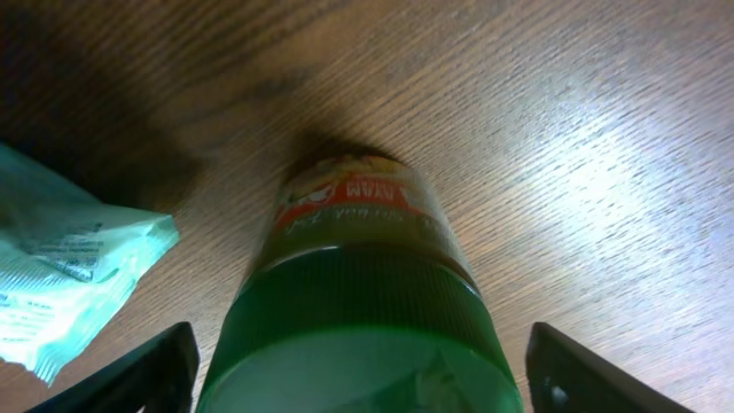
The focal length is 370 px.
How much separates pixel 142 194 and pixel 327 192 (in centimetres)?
8.1

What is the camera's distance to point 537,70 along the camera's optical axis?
123 millimetres

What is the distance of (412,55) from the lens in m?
0.120

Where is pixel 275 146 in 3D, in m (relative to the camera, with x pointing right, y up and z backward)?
(-0.031, 0.021, -0.132)

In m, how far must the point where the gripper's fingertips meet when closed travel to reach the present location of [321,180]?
0.048

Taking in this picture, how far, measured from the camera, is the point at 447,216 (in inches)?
5.81

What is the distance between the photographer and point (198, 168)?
5.32 inches

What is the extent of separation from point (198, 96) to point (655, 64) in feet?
0.500

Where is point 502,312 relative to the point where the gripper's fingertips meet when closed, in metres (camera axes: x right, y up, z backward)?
(0.065, -0.015, -0.077)

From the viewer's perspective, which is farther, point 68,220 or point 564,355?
point 68,220

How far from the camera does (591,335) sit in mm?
181

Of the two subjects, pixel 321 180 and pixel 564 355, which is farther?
pixel 321 180

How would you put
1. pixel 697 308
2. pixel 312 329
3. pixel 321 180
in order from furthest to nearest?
pixel 697 308
pixel 321 180
pixel 312 329

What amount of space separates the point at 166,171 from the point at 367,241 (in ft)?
0.306

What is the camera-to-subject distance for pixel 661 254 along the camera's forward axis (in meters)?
0.159

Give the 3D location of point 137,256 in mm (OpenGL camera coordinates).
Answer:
(-79, -18, -128)

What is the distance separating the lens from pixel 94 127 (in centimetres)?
12.7

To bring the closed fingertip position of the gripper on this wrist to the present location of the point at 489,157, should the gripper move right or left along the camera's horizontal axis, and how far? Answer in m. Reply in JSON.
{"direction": "right", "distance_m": 0.046}

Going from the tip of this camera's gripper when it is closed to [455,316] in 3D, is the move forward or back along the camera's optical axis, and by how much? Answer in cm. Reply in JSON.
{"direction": "back", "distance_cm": 2.7}

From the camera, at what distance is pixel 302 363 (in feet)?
0.202

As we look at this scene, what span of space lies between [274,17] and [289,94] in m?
0.023

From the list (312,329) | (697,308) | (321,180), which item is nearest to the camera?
(312,329)

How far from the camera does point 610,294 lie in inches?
6.65

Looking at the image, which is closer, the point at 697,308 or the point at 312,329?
the point at 312,329

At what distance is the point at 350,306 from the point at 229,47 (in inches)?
3.72

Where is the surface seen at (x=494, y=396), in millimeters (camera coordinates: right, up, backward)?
(24, -35, -67)

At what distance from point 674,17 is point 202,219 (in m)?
0.176
